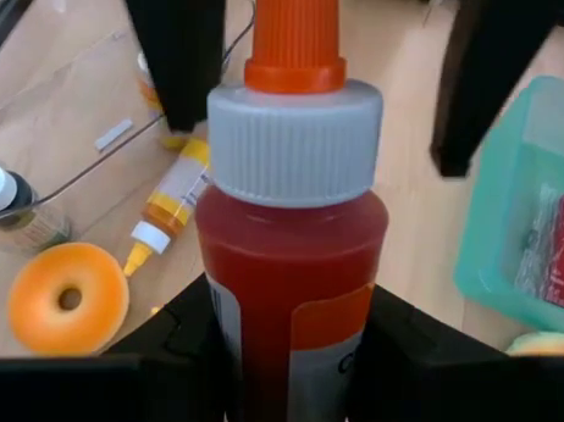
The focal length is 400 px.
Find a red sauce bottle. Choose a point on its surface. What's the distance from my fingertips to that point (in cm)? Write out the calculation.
Where the fingertips would meet: pixel (281, 274), depth: about 10.9 cm
Red sauce bottle: pixel (289, 271), depth: about 5.7 cm
Ahead = object depth - fingertip depth = 5.7 - 10.9 = -5.2 cm
Right of the fingertips: about -0.4 cm
Down from the fingertips: about -0.9 cm
Distance = sqrt(ahead^2 + right^2 + down^2) = sqrt((-5.2)^2 + (-0.4)^2 + (-0.9)^2) = 5.3 cm
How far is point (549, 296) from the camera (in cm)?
30.5
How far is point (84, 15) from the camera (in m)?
0.406
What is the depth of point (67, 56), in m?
0.386
